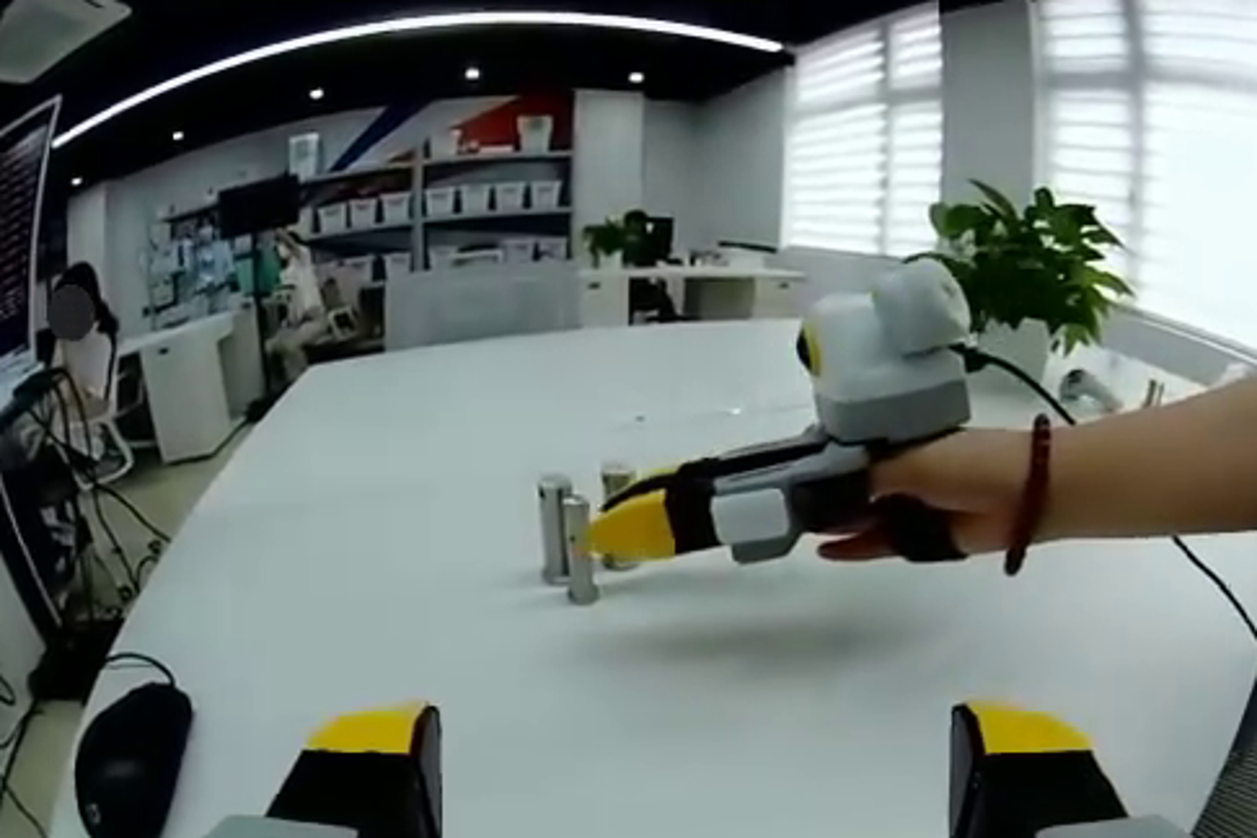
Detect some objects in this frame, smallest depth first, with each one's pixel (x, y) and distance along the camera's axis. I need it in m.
- silver metal cylinder: [575, 510]; 0.296 m
- silver metal cylinder: [552, 492]; 0.297 m
- green potted plant: [1035, 280]; 0.703 m
- white window blind: [865, 122]; 3.009 m
- white desk: [709, 293]; 3.687 m
- white storage bin: [397, 208]; 3.918 m
- white storage bin: [438, 203]; 4.064 m
- white storage bin: [474, 197]; 4.190 m
- white storage bin: [534, 133]; 4.190 m

